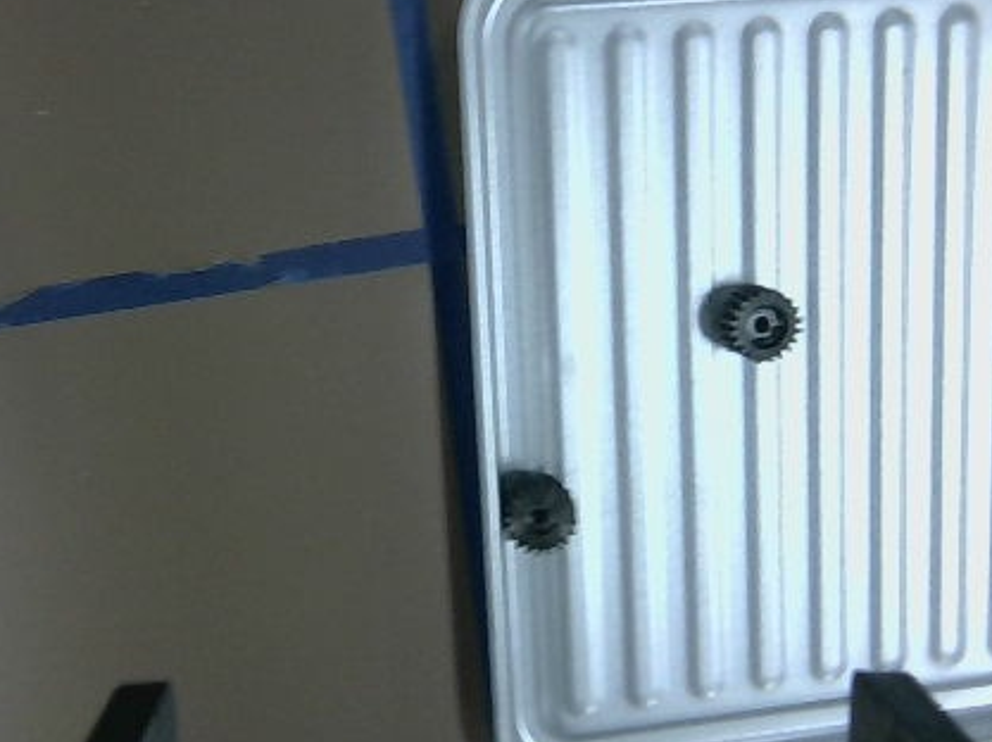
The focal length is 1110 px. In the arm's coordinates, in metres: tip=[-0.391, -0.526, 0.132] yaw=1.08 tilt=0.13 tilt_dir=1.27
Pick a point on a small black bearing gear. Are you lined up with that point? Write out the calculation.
Small black bearing gear: pixel (538, 505)
Where the gripper would land: (391, 447)
Gap right in the image ≈ 0.044 m
Gap up in the image ≈ -0.018 m
Image right, in the arm's axes = (cos(yaw), sin(yaw)) = (cos(1.08), sin(1.08)) = (0.471, 0.882)
Image up, in the arm's axes = (-sin(yaw), cos(yaw)) = (-0.882, 0.471)
Move = gap right * image right + gap up * image up = 0.044 * (0.471, 0.882) + (-0.018) * (-0.882, 0.471) = (0.037, 0.030) m
Target = tip + move = (-0.391, -0.526) + (0.037, 0.030) = (-0.354, -0.496) m
Distance to move = sqrt(0.037^2 + 0.030^2) = 0.048 m
Lined up (within 0.02 m)? 0.048 >= 0.02, so no
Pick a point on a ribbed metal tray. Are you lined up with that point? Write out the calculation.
Ribbed metal tray: pixel (864, 115)
Where the gripper would land: (391, 447)
Gap right in the image ≈ 0.145 m
Gap up in the image ≈ 0.097 m
Image right, in the arm's axes = (cos(yaw), sin(yaw)) = (cos(1.08), sin(1.08)) = (0.471, 0.882)
Image up, in the arm's axes = (-sin(yaw), cos(yaw)) = (-0.882, 0.471)
Move = gap right * image right + gap up * image up = 0.145 * (0.471, 0.882) + 0.097 * (-0.882, 0.471) = (-0.017, 0.174) m
Target = tip + move = (-0.391, -0.526) + (-0.017, 0.174) = (-0.408, -0.352) m
Distance to move = sqrt((-0.017)^2 + 0.174^2) = 0.175 m
Lined up (within 0.02 m)? 0.175 >= 0.02, so no
